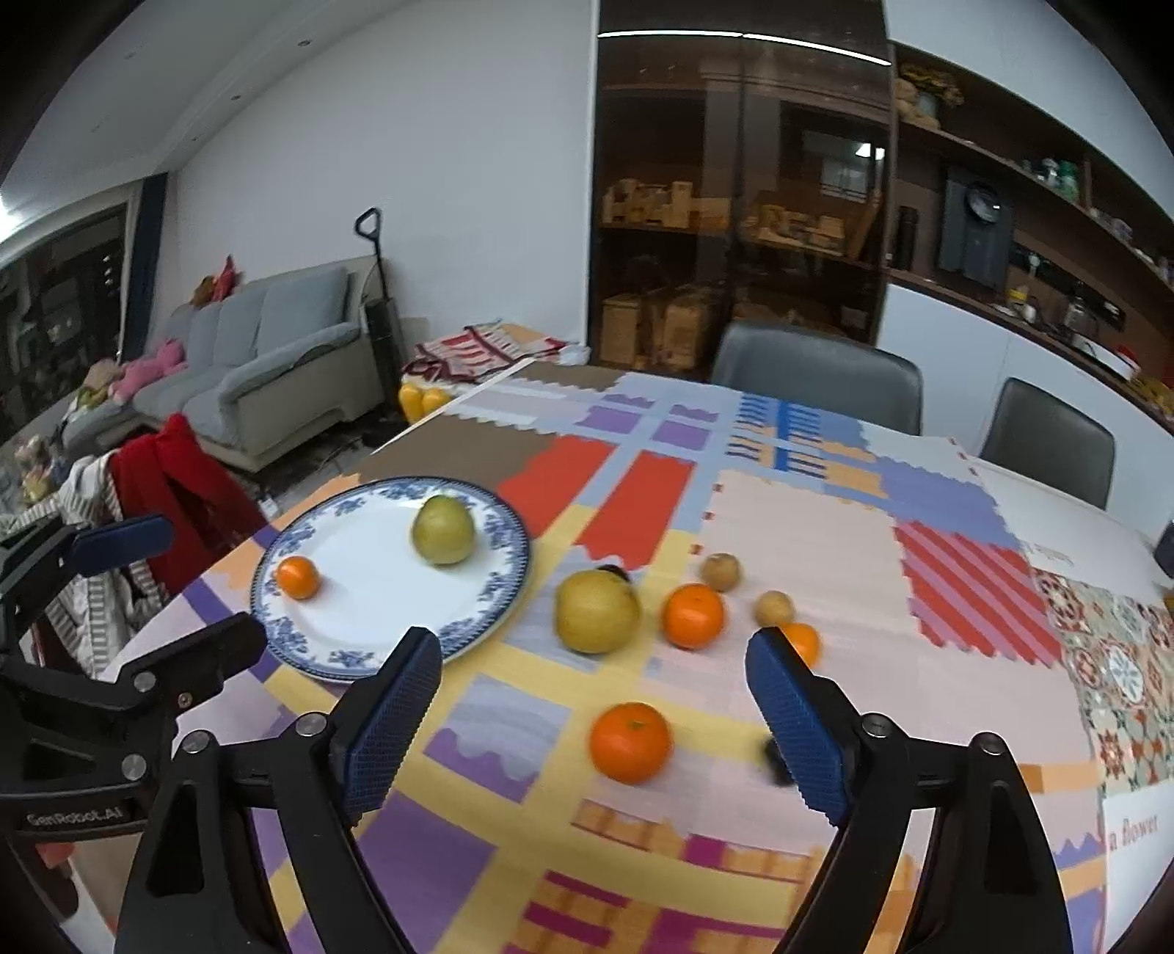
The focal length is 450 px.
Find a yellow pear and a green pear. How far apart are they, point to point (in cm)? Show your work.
Yellow pear: at (596, 611), depth ≈ 23.6 cm
Green pear: at (442, 530), depth ≈ 28.5 cm
Difference in the image plane ≈ 10.8 cm
Depth difference = 28.5 - 23.6 = 4.9 cm
Total distance = √(difference in the image plane² + depth difference²) = √(10.8² + 4.9²) = 11.9 cm
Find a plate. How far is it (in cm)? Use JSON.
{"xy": [345, 654], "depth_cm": 23.0}
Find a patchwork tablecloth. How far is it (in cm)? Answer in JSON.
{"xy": [800, 529], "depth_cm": 36.6}
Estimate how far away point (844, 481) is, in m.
0.44
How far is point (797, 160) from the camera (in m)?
0.96
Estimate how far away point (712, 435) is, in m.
0.51
